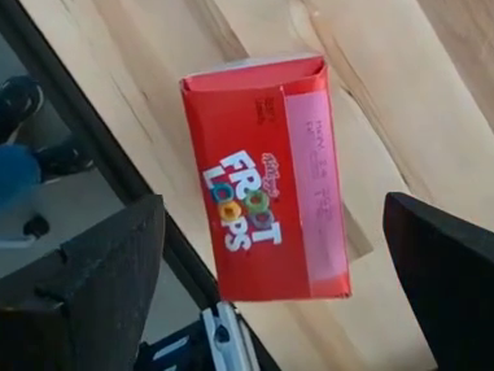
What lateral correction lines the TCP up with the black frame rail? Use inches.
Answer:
Should be 5.0 inches to the left.
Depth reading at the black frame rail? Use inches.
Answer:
The depth is 10.0 inches.
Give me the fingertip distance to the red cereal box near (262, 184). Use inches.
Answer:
Something like 0.5 inches.
